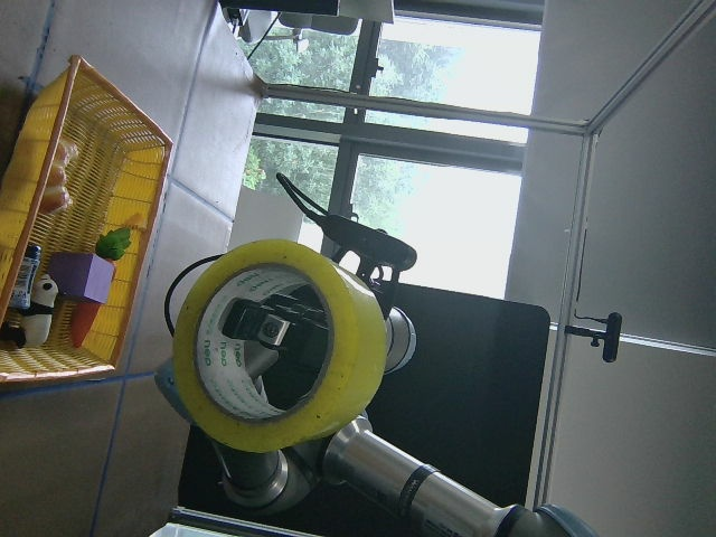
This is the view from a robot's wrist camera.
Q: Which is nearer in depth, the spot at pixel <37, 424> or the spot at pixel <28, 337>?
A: Pretty sure it's the spot at pixel <28, 337>.
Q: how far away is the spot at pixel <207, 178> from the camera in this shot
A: 123.4 cm from the camera.
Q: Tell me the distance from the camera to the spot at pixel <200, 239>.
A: About 125.2 cm.
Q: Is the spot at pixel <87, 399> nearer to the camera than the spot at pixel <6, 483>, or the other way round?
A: I'd say the spot at pixel <6, 483>.
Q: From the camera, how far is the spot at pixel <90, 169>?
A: About 77.8 cm.
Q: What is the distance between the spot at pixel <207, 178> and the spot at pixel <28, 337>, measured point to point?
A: Approximately 65.8 cm.
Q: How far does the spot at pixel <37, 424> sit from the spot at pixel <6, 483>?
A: Approximately 8.4 cm.
